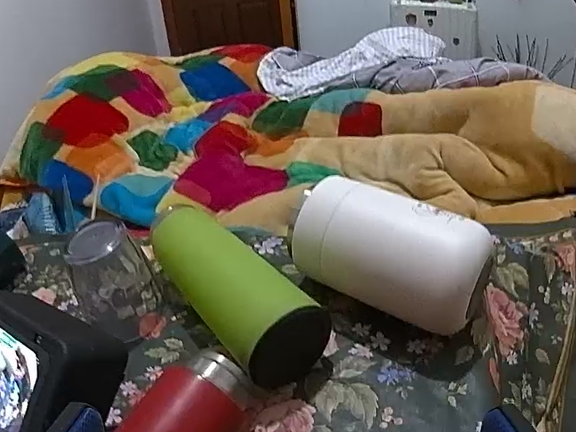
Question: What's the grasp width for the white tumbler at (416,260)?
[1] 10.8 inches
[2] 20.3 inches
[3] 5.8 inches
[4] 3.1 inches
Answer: [4] 3.1 inches

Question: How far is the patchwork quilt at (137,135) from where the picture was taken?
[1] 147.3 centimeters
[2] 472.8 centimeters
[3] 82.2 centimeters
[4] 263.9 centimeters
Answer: [3] 82.2 centimeters

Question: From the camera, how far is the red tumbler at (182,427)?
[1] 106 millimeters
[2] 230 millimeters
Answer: [2] 230 millimeters

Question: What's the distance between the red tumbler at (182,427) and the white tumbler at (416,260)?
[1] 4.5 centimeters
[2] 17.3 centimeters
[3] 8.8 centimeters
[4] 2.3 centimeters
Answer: [2] 17.3 centimeters

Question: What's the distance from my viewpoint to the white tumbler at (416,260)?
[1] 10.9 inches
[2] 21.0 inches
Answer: [1] 10.9 inches

